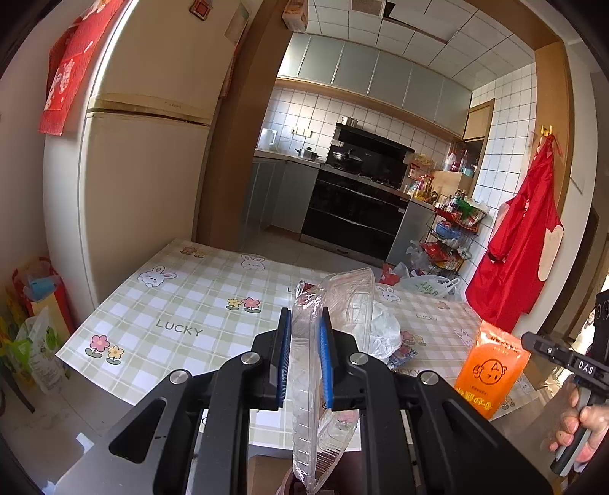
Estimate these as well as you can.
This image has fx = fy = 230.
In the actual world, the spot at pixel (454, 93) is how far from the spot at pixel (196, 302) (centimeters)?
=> Approximately 295.1 centimeters.
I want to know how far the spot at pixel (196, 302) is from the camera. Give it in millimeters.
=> The camera is 467 millimeters from the spot at pixel (196, 302).
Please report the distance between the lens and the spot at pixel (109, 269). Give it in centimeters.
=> 45.2 centimeters, roughly.
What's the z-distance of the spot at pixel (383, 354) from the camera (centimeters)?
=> Depth: 37.8 centimeters.
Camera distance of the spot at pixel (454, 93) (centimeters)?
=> It's 172.5 centimeters away.
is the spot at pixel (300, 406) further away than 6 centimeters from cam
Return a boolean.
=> true
